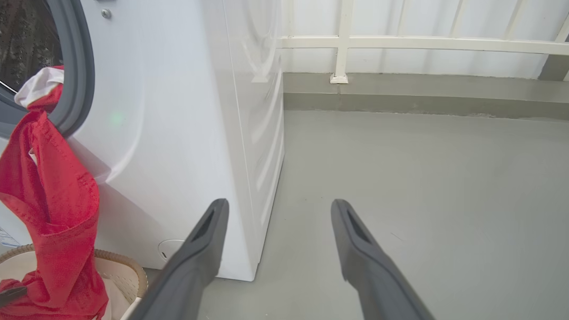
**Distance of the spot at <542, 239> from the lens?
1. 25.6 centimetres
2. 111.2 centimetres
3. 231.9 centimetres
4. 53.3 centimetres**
4.

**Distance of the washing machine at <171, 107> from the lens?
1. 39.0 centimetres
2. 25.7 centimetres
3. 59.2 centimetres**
2.

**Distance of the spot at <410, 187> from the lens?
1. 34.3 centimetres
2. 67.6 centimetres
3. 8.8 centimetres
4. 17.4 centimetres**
2.

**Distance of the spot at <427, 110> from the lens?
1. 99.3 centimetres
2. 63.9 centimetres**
1.

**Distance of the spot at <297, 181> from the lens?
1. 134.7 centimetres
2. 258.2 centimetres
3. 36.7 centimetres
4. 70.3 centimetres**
4.

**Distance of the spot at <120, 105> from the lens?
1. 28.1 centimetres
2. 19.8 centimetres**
1.

